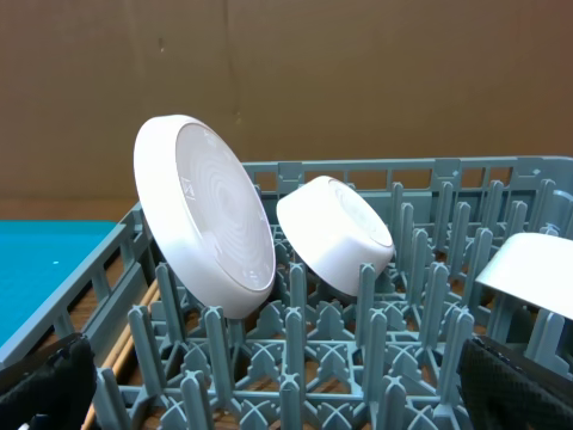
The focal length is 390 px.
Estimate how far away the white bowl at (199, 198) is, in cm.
30.5
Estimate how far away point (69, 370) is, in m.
0.084
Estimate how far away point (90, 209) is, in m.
0.640
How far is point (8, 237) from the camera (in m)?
0.555
